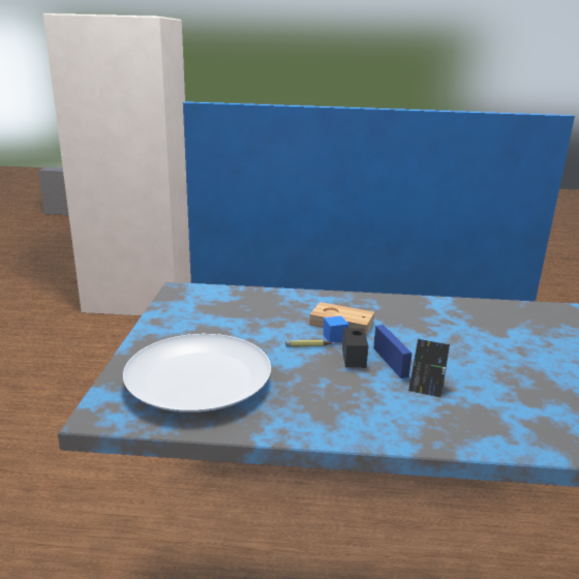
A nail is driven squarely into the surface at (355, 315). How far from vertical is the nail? Approximately 0 degrees.
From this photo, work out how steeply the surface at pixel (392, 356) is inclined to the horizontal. Approximately 90 degrees.
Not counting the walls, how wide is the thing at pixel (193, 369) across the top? Approximately 8.6 inches.
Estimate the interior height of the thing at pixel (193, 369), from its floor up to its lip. Approximately 0.8 inches.
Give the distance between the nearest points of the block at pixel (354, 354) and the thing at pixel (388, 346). Approximately 0.8 inches.
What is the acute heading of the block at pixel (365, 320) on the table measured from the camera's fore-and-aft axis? Approximately 69 degrees.
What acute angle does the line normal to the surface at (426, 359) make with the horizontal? Approximately 30 degrees.
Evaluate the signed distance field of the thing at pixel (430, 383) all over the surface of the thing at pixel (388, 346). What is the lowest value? Approximately 0.2 inches.
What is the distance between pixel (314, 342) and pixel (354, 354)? Approximately 3.6 inches.
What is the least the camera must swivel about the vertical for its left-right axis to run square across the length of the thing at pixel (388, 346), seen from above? Approximately 18 degrees.
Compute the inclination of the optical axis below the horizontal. Approximately 23 degrees.
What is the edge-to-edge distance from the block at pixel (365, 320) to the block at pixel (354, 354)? Approximately 2.0 inches.
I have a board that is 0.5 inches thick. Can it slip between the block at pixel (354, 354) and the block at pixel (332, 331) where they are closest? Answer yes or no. Yes.
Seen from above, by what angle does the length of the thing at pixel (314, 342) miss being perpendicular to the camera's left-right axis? Approximately 86 degrees.
